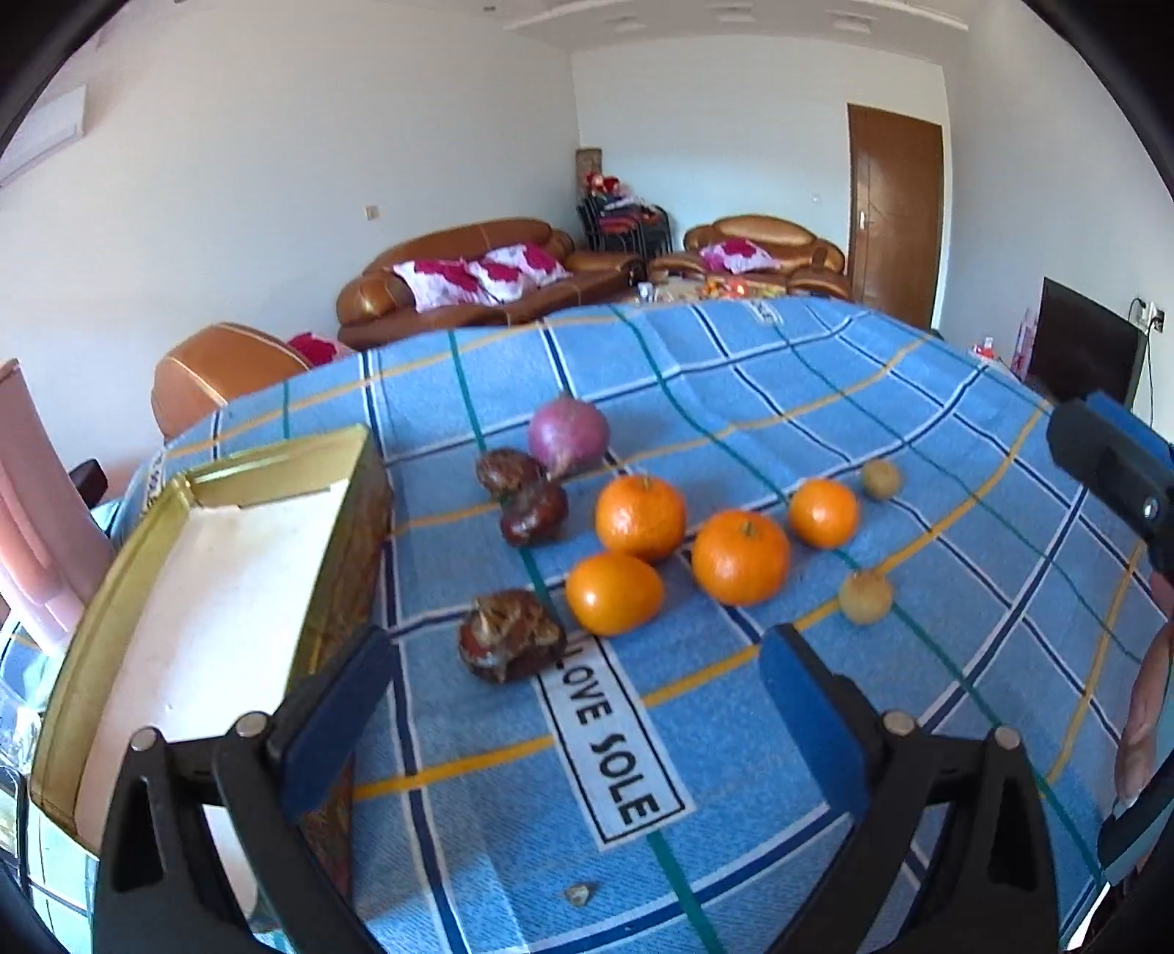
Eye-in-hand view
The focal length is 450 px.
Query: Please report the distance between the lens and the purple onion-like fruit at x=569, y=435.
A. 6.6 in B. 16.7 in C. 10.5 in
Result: C
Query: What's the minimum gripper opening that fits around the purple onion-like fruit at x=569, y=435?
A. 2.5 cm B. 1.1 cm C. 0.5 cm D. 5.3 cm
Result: D
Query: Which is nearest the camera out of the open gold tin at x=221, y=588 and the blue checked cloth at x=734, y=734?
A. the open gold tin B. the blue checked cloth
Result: B
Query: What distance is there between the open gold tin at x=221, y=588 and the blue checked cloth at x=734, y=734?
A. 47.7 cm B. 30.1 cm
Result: B
